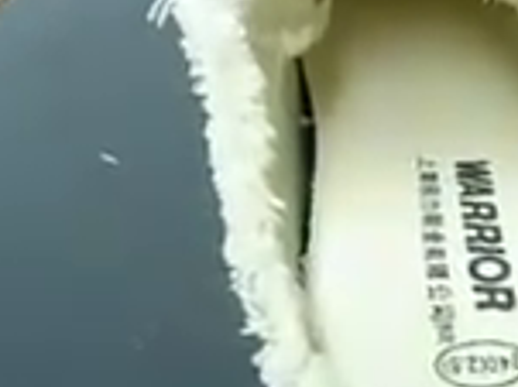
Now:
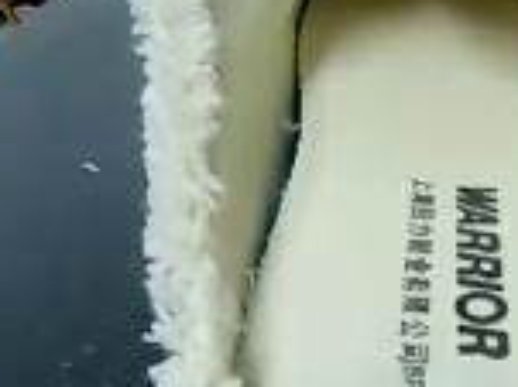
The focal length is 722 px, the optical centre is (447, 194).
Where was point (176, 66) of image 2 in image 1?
[232, 104]
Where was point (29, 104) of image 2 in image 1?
[24, 107]
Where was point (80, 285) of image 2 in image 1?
[131, 277]
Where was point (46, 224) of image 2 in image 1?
[80, 224]
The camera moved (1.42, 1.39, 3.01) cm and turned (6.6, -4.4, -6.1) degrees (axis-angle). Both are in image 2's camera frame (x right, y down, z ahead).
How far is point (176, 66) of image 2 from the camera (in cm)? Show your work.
Same point in image 1: (232, 104)
Lens distortion: too large to triangulate
Depth ≈ 10.0 cm
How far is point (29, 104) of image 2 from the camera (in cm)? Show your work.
Same point in image 1: (24, 107)
Lens distortion: too large to triangulate
Depth ≈ 26.6 cm
